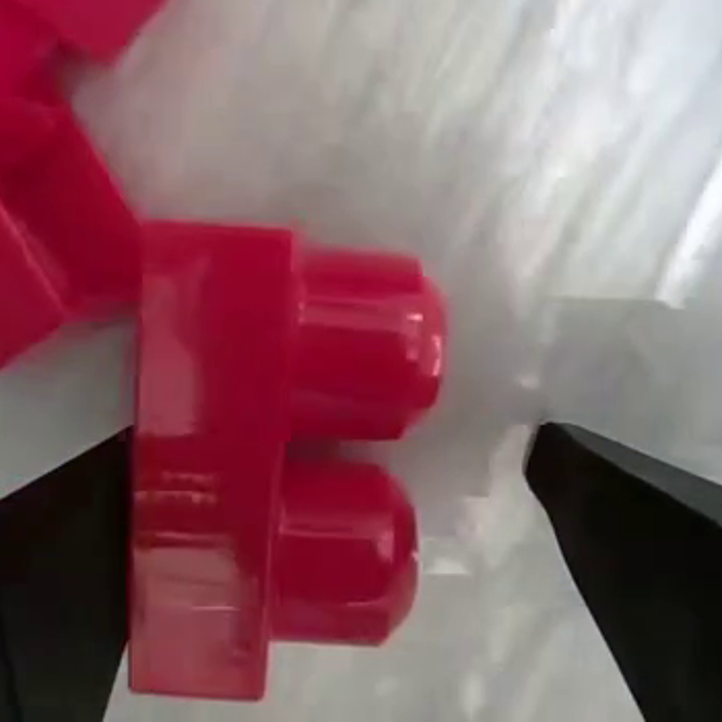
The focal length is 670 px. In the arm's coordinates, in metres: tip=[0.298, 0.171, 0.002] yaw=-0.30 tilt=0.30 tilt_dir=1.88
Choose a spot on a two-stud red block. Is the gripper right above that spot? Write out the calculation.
Two-stud red block: at (281, 475)
Spot straight below the gripper: (356, 465)
Gap right in the picture ≈ -0.007 m
Gap up in the picture ≈ 0.006 m
Picture right, in the arm's axes = (cos(yaw), sin(yaw)) = (cos(-0.30), sin(-0.30)) = (0.955, -0.296)
Picture up, in the arm's axes = (-sin(yaw), cos(yaw)) = (0.296, 0.955)
Move = gap right * picture right + gap up * picture up = -0.007 * (0.955, -0.296) + 0.006 * (0.296, 0.955) = (-0.005, 0.008) m
Goal = tip + move = (0.298, 0.171) + (-0.005, 0.008) = (0.293, 0.179) m
Length of the move = sqrt((-0.005)^2 + 0.008^2) = 0.009 m
Lined up (within 0.02 m)? 0.009 < 0.02, so yes
